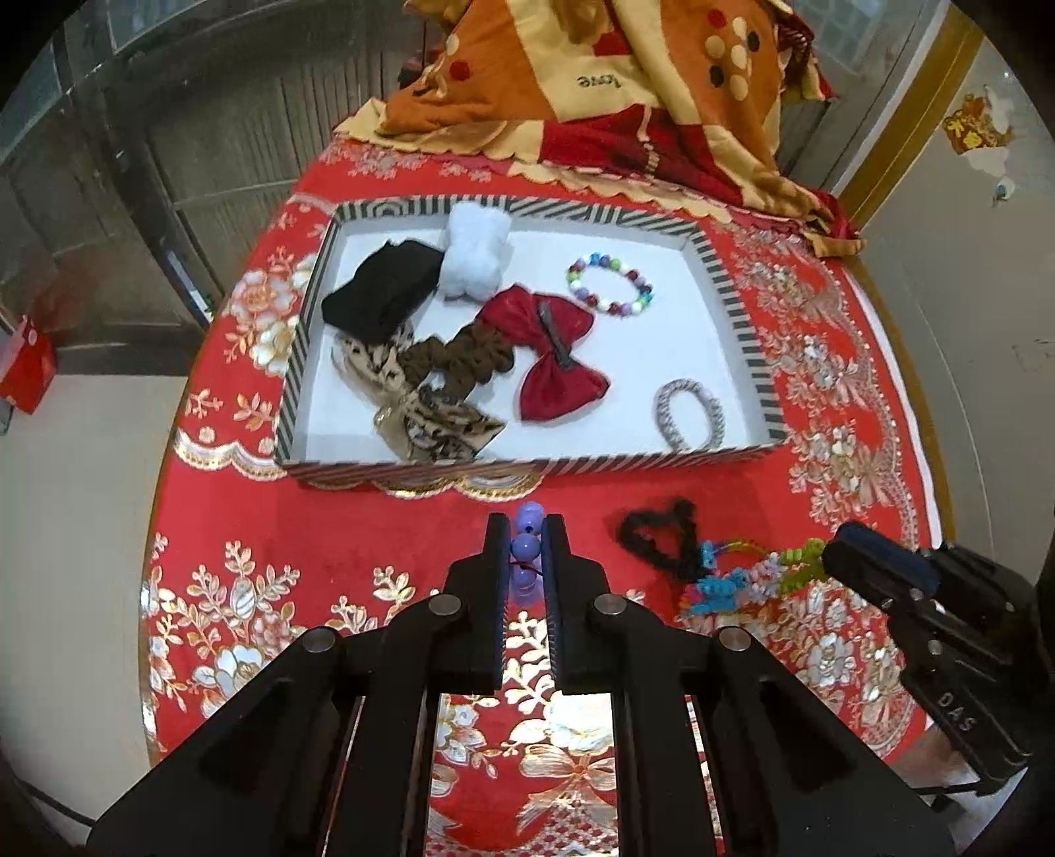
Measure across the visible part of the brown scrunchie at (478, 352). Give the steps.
Physical size ≈ 7.0 cm
Edge pixels: (408, 384), (508, 342)
Apparent size = √((508 - 408)² + (384 - 342)²) = 108 px
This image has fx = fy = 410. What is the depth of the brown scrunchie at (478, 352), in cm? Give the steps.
Distance = focal length · physical size / apparent size = 410 · 7.0 / 108 = 26.6 cm
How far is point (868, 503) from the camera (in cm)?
27.8
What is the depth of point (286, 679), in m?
0.054
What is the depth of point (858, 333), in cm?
37.7
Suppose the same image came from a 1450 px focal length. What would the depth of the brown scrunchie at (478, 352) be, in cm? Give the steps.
Distance = focal length · physical size / apparent size = 1450 · 7.0 / 108 = 94.0 cm
